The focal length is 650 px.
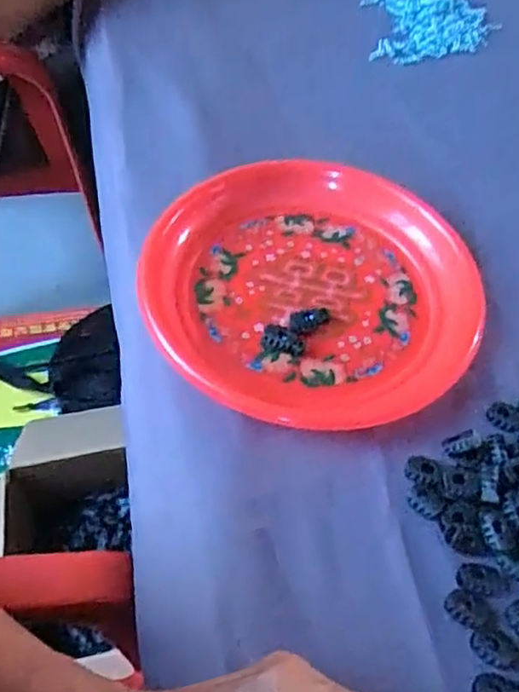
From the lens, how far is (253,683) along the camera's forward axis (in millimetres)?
257

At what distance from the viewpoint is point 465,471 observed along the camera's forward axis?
1.224 ft

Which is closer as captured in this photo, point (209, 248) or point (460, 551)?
point (460, 551)

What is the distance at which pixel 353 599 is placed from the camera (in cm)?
34.4

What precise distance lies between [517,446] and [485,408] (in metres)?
0.034

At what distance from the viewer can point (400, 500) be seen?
0.370 m

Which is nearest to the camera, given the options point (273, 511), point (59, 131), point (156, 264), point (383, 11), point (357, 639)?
point (357, 639)

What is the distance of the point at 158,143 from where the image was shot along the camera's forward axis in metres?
0.607

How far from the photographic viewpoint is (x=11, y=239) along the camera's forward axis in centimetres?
133.1

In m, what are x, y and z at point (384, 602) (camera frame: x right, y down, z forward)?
(0.067, 0.136, 0.342)

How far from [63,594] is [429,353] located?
270 mm

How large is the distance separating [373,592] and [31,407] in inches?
27.09

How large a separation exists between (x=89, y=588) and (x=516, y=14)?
0.811 metres

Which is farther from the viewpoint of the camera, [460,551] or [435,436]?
[435,436]

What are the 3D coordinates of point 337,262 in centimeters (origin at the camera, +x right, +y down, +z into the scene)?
(5.7, -6.1, 47.9)

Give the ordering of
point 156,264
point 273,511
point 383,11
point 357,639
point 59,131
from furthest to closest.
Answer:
point 59,131 > point 383,11 > point 156,264 > point 273,511 > point 357,639

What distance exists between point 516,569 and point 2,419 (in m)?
0.745

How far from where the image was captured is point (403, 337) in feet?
1.458

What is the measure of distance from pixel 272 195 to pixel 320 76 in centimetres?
24.3

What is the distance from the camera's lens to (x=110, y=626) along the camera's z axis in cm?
37.2

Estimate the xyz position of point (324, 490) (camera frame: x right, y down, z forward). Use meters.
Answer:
(0.037, 0.083, 0.373)

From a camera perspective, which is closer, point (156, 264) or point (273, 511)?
point (273, 511)

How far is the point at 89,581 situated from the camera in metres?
0.382
